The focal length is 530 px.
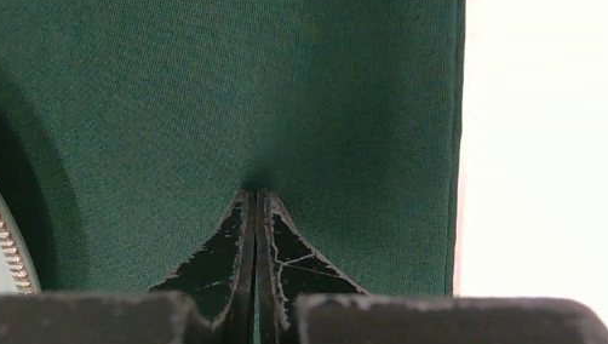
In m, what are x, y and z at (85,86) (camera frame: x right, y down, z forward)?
(-0.057, -0.022, 0.131)

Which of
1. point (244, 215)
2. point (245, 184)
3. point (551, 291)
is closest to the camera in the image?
point (244, 215)

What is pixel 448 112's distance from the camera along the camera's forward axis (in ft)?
0.439

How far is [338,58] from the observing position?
0.126 metres

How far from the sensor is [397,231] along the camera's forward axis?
0.493 ft

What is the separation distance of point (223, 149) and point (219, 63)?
0.078 feet

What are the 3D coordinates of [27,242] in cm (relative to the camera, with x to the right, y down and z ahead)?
(-8.5, 2.2, 15.6)

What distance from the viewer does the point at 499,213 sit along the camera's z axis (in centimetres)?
15.3

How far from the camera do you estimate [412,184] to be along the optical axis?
143 mm

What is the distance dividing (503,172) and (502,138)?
0.034 ft

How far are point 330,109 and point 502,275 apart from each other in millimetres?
77

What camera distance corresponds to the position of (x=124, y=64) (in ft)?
0.420

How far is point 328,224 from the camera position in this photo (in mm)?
150

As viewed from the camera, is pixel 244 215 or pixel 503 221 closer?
pixel 244 215

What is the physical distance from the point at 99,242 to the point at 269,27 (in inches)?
3.32

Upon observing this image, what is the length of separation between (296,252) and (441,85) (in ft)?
0.195

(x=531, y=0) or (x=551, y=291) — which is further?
(x=551, y=291)

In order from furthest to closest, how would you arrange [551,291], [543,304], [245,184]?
1. [551,291]
2. [245,184]
3. [543,304]

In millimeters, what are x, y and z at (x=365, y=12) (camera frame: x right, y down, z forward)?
(14, -37, 121)

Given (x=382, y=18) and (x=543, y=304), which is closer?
(x=543, y=304)

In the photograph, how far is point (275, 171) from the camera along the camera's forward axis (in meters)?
0.142

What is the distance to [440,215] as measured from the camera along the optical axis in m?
0.148
